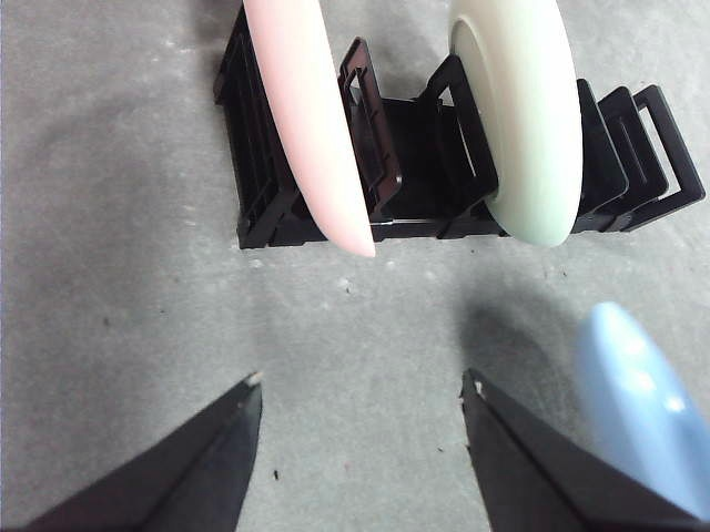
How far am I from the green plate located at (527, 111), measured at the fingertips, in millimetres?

Close to 195 millimetres.

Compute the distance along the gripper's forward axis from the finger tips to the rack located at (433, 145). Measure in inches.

About 12.0 inches.

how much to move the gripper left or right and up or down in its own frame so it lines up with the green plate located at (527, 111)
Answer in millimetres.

It's 83 millimetres to the right and 55 millimetres up in the gripper's frame.

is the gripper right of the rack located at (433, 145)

no

